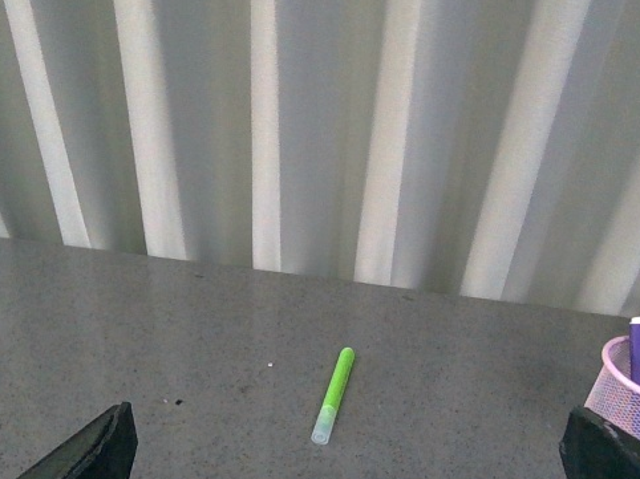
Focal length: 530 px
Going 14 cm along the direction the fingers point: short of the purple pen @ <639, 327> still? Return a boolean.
true

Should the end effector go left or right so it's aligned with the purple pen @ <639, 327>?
right

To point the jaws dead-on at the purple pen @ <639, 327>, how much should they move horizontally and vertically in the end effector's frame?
27.9 cm right / 15.9 cm down

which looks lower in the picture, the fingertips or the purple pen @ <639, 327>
the fingertips

